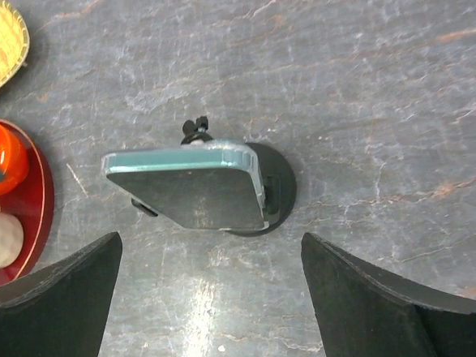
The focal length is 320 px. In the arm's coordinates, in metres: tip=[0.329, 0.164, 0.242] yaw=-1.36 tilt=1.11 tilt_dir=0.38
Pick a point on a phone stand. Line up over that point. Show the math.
Phone stand: pixel (225, 202)
Spot straight below the gripper: (277, 253)
Gap right in the picture ≈ -0.003 m
Gap up in the picture ≈ 0.024 m
Picture right, in the arm's axes = (cos(yaw), sin(yaw)) = (cos(-1.36), sin(-1.36)) = (0.209, -0.978)
Picture up, in the arm's axes = (-sin(yaw), cos(yaw)) = (0.978, 0.209)
Move = gap right × picture right + gap up × picture up = -0.003 × (0.209, -0.978) + 0.024 × (0.978, 0.209) = (0.023, 0.008) m
Goal = tip + move = (0.329, 0.164) + (0.023, 0.008) = (0.352, 0.172) m
Length of the move = √(0.023² + 0.008²) = 0.024 m
Lined up before the move (within 0.02 m)? 0.024 ≥ 0.02, so no
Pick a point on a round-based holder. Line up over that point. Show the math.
Round-based holder: pixel (30, 202)
Spot straight below the gripper: (277, 253)
Gap right in the picture ≈ -0.369 m
Gap up in the picture ≈ 0.082 m
Picture right, in the arm's axes = (cos(yaw), sin(yaw)) = (cos(-1.36), sin(-1.36)) = (0.209, -0.978)
Picture up, in the arm's axes = (-sin(yaw), cos(yaw)) = (0.978, 0.209)
Move = gap right × picture right + gap up × picture up = -0.369 × (0.209, -0.978) + 0.082 × (0.978, 0.209) = (0.003, 0.378) m
Goal = tip + move = (0.329, 0.164) + (0.003, 0.378) = (0.332, 0.542) m
Length of the move = √(0.003² + 0.378²) = 0.378 m
Lined up before the move (within 0.02 m)? 0.378 ≥ 0.02, so no
